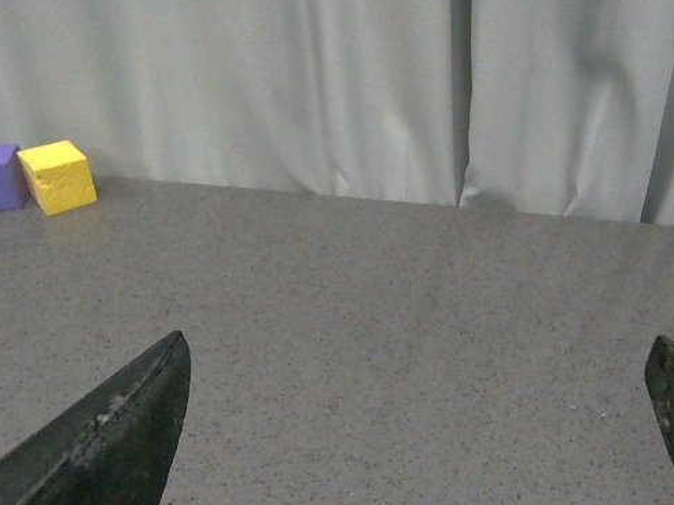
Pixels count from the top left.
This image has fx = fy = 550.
- Does the camera see point (268, 452) at a greater distance than point (121, 442)? Return JSON.
- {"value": true}
- How far away does point (305, 216) sit from the point where this was shot in metres? Roughly is fine. Return JSON.
- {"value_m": 0.67}
- Quick check: how far is point (287, 166) from point (268, 452) in metres? Roughly is fine. Return JSON.
- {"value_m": 0.39}
